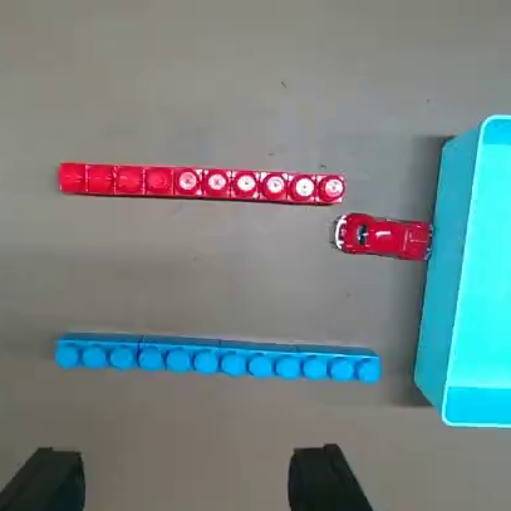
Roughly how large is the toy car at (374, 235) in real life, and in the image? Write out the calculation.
Real size ~ 10.9 cm
Edge pixels: (334, 231), (429, 241)
Apparent size = sqrt((429 - 334)**2 + (241 - 231)**2) = 96 px
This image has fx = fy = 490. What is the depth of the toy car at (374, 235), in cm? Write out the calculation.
Depth = focal length * real size / apparent size = 490 * 10.9 / 96 = 55.6 cm
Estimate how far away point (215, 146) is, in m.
0.56
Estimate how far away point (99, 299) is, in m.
0.59
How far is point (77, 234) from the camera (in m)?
0.58
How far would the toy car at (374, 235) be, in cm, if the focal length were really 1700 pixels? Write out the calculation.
Depth = focal length * real size / apparent size = 1700 * 10.9 / 96 = 193.0 cm
